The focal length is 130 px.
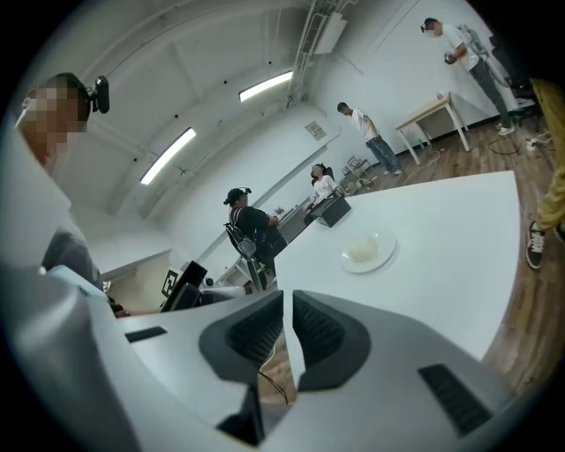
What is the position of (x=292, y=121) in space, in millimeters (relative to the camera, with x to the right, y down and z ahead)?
(174, -2793, 3064)

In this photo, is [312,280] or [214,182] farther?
[214,182]

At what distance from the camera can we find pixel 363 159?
344.7cm

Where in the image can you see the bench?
(441, 237)

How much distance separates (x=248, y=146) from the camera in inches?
113.83

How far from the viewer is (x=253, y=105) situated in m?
2.399

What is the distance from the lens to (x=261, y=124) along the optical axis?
2925mm

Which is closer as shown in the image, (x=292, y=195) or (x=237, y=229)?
(x=237, y=229)

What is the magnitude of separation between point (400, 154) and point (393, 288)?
382.9 centimetres

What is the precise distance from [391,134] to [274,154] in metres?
2.847

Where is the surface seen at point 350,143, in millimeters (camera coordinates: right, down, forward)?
(1929, -2437, 3395)

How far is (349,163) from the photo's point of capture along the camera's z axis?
3233 mm

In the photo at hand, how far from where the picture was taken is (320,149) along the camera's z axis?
10.554ft

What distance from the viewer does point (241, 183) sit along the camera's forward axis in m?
2.896

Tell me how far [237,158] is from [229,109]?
3.569ft

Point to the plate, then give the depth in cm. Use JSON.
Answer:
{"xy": [370, 251], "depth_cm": 29.2}

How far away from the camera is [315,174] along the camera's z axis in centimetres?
210.4

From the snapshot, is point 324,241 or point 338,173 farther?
point 338,173

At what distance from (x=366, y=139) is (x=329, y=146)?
1.380 meters
